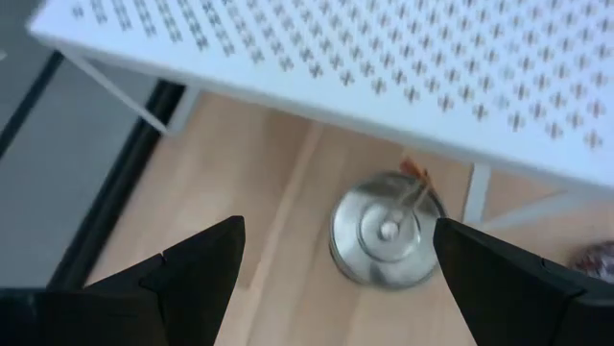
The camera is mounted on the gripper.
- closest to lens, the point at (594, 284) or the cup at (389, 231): point at (594, 284)
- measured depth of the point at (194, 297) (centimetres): 7.2
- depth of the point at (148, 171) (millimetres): 318
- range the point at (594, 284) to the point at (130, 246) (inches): 13.0
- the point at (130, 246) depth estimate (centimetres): 29.6
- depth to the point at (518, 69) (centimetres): 15.1
